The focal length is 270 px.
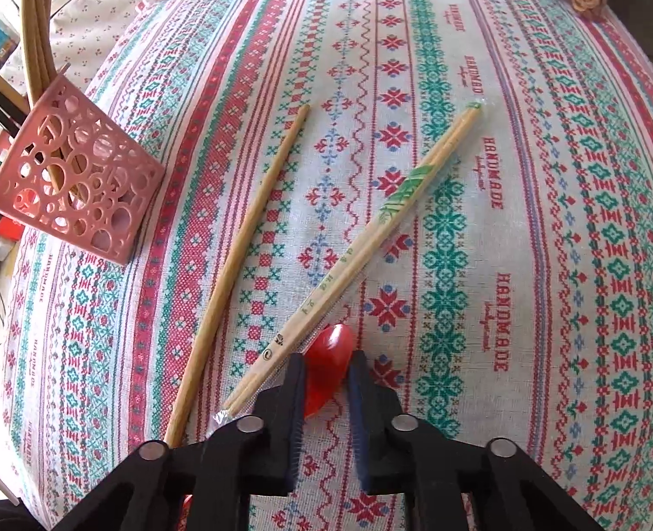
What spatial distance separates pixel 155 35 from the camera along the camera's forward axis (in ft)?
0.81

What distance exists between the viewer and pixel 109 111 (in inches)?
8.66

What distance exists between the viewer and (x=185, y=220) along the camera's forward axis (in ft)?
0.54

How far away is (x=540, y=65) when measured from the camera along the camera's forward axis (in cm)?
14.4

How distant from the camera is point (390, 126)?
0.15 metres

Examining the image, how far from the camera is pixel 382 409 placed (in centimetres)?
8.3

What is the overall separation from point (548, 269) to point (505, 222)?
0.03m

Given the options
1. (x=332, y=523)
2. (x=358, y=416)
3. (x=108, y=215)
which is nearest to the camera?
(x=358, y=416)

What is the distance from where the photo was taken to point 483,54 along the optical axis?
0.15 meters

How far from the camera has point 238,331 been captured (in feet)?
0.46

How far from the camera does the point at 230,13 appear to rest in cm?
22.2

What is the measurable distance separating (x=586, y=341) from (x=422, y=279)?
3.23 inches

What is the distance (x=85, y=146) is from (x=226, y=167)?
8.1 centimetres

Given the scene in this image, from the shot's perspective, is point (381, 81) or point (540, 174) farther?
point (381, 81)

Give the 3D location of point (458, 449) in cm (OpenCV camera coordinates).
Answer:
(3.3, 4.6, 6.5)

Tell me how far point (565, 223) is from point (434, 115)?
0.09 m

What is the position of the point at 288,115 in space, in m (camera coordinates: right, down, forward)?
(-0.021, -0.085, 0.168)

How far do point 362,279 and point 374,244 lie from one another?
15 mm

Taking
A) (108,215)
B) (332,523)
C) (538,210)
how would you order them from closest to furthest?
(332,523) → (538,210) → (108,215)

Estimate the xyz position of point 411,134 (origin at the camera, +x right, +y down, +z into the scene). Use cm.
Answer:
(4.2, -6.6, 14.8)

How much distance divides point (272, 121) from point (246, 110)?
0.02 m

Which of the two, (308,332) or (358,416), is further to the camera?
(308,332)
